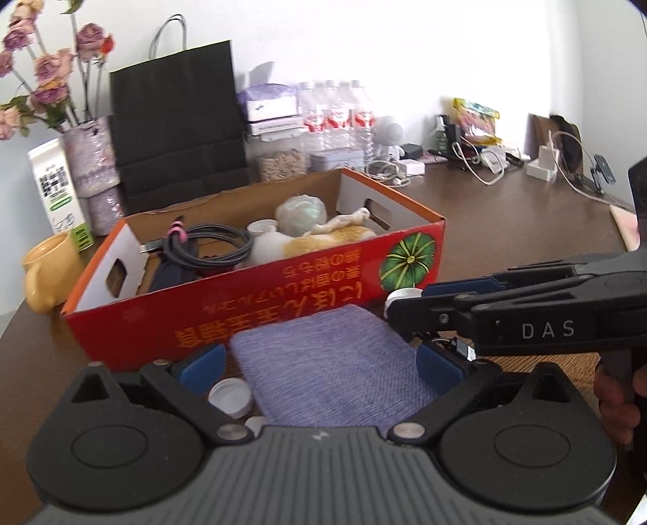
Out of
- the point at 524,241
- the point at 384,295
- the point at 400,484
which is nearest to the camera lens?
the point at 400,484

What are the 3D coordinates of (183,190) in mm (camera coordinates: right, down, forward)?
(-271, -156, 539)

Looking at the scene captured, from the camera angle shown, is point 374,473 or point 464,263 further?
point 464,263

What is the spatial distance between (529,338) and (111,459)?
130mm

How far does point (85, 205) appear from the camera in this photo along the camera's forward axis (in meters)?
0.483

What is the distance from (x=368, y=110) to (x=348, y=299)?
58.0 centimetres

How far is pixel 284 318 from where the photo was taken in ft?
0.773

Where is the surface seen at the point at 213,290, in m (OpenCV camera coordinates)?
(-0.075, 0.015, 0.199)

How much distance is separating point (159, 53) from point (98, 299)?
563 millimetres

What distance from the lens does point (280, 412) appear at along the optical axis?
0.127 meters

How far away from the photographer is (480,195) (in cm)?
51.4

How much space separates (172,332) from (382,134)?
2.192 ft

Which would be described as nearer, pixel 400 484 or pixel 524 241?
pixel 400 484

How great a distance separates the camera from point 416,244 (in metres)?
0.245

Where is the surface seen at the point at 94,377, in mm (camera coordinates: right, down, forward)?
(-72, 34, 71)

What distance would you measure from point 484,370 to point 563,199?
663 millimetres

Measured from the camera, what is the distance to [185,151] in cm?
50.5

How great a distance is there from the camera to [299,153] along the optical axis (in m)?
0.581

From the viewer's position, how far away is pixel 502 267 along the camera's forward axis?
0.993ft

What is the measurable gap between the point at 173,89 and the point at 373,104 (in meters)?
0.486

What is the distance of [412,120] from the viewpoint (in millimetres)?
746

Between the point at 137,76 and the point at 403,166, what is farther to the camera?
the point at 403,166

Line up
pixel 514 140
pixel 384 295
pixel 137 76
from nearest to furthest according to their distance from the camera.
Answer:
1. pixel 384 295
2. pixel 137 76
3. pixel 514 140
